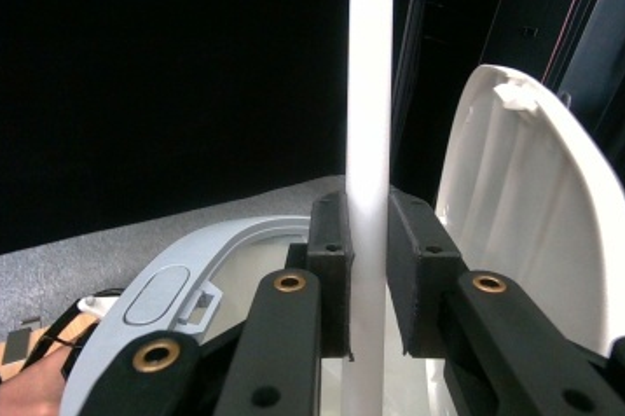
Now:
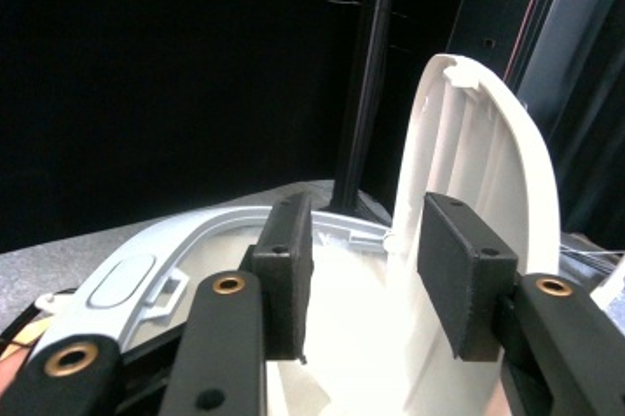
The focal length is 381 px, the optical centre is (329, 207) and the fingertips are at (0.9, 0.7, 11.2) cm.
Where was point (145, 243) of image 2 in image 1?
[180, 254]
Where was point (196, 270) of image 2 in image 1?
[229, 283]
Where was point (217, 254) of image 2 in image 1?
[250, 265]
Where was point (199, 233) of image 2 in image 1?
[233, 244]
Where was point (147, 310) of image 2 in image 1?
[181, 327]
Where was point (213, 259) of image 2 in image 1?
[247, 270]
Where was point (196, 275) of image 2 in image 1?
[229, 288]
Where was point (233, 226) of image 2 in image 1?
[264, 236]
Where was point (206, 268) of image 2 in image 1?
[240, 280]
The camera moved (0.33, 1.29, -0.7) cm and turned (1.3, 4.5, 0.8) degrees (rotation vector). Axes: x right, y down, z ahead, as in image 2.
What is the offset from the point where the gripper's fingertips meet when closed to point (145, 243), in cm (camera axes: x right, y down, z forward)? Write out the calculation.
Same point in image 1: (180, 254)
Lens distortion: small
Corrected for the turn = (180, 254) rotated by (-1.3, -4.5, -0.8) degrees = (145, 267)
Shift in y = 267 - 243 = 24 px
Pixels from centre = 267 - 207 = 60 px
Depth = (focal length * move down - pixels from centre * move ahead) / shift = (381 * 1.29 - 60 * (-0.7)) / 24 = (491.49 - (-42)) / 24 = 533.49 / 24 = 22.2 cm
Right of the camera = (x - centre x) * depth / focal length = (145 - 329) * 22.2 / 381 = -10.7 cm
Down from the camera = (y - centre y) * depth / focal length = (243 - 207) * 22.2 / 381 = 2.1 cm
From the fingertips = (right, down, depth) - fingertips = (-10.7, 2.1, 22.2) - (0.9, 0.7, 11.2) = (-11.6, 1.4, 11.0) cm
Would closing now pinch that exact spot? no
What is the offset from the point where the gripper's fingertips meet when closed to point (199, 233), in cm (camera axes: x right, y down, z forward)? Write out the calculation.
Same point in image 1: (233, 244)
Lens distortion: small
Corrected for the turn = (233, 244) rotated by (-1.3, -4.5, -0.8) degrees = (201, 255)
Shift in y = 255 - 233 = 22 px
Pixels from centre = 255 - 207 = 48 px
Depth = (focal length * move down - pixels from centre * move ahead) / shift = (381 * 1.29 - 48 * (-0.7)) / 22 = (491.49 - (-33.6)) / 22 = 525.09 / 22 = 23.9 cm
Right of the camera = (x - centre x) * depth / focal length = (199 - 329) * 23.9 / 381 = -8.2 cm
Down from the camera = (y - centre y) * depth / focal length = (233 - 207) * 23.9 / 381 = 1.6 cm
From the fingertips = (right, down, depth) - fingertips = (-8.2, 1.6, 23.9) - (0.9, 0.7, 11.2) = (-9.1, 0.9, 12.7) cm
Would closing now pinch that exact spot? no
